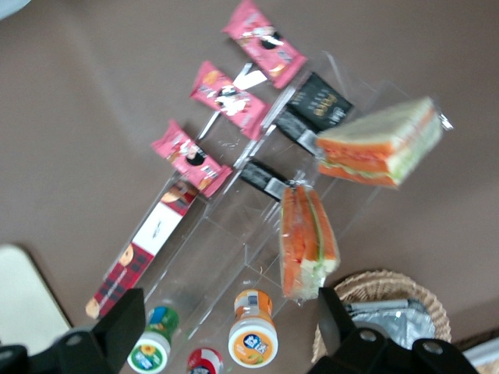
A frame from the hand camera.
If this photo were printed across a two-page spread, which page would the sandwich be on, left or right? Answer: Right
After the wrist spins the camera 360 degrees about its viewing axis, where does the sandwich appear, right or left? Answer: Right
